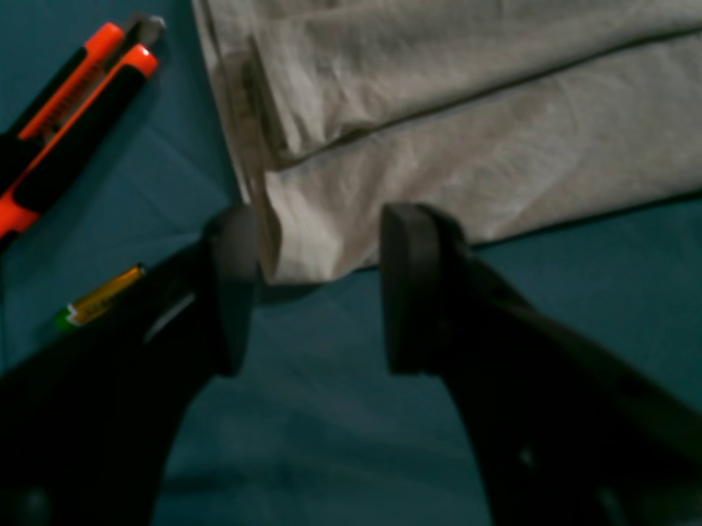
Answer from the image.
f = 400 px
(1) From this vantage point, how far off is the point at (256, 138)?
Solution: About 7.9 in.
(2) Along the viewing direction, how far away is the point at (613, 263)?
Solution: About 7.6 in.
(3) Please report the distance between the lens and the point at (662, 360).
Solution: About 7.5 in.
(4) Say whether the point at (631, 73) is located less than 20 in from the camera that shot this. Write 1 for yes and 0 for no.
Solution: 1
(5) How much distance separates the camera from the point at (225, 139)?
Solution: About 8.0 in.
(6) So how far away from us is the point at (16, 212) in this picture?
Solution: About 7.3 in.
(7) 10 in: is the point at (207, 174) farther than that from the camera? Write 1 for yes and 0 for no.
Solution: 0
